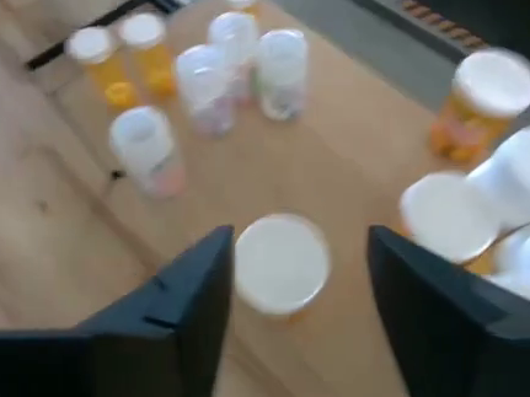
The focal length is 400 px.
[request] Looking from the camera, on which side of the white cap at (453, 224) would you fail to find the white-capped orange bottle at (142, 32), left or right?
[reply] Right.
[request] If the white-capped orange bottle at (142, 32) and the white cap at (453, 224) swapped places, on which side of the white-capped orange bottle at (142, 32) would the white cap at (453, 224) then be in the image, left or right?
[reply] Left.
